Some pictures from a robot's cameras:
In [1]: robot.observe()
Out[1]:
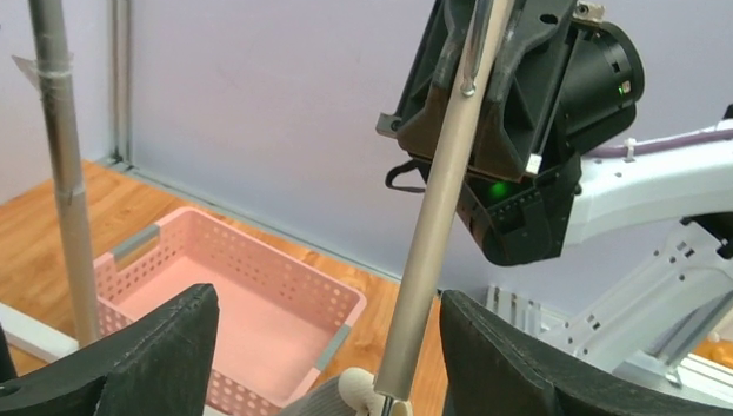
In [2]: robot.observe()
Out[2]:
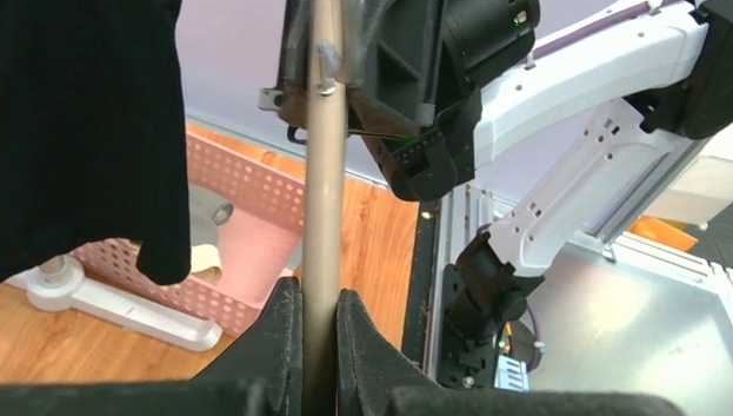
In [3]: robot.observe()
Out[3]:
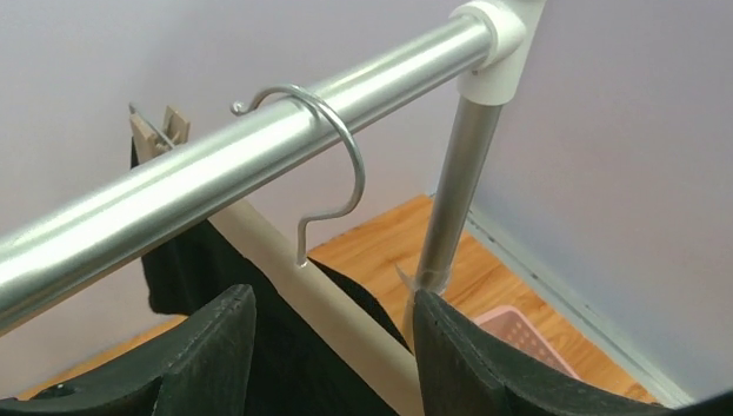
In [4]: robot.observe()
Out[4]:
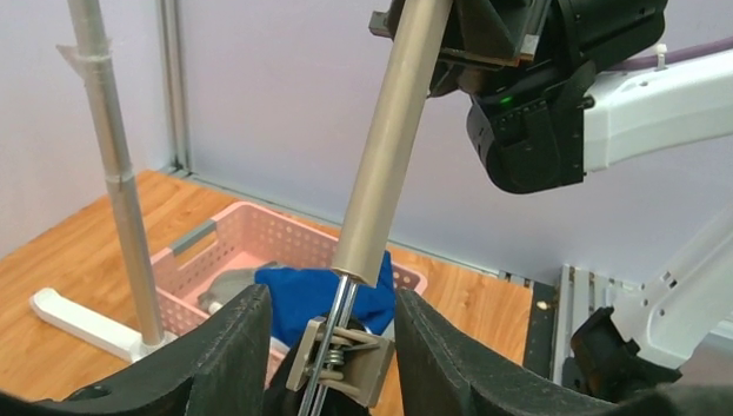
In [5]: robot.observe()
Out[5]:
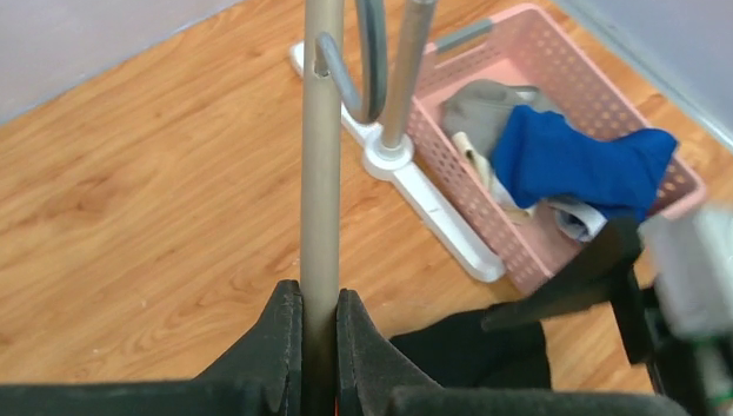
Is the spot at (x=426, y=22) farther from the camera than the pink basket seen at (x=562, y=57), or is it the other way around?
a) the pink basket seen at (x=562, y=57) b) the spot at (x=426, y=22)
a) the pink basket seen at (x=562, y=57)
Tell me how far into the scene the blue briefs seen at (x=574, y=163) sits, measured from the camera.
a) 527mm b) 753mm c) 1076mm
a) 527mm
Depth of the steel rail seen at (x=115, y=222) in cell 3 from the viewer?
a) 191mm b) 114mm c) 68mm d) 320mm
b) 114mm
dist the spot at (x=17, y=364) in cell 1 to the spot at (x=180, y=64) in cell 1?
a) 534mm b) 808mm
a) 534mm
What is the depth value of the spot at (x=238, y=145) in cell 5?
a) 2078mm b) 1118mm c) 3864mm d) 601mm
d) 601mm
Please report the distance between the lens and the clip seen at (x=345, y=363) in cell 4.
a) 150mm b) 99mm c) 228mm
a) 150mm
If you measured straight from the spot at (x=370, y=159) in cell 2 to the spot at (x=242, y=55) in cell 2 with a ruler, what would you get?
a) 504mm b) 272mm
b) 272mm
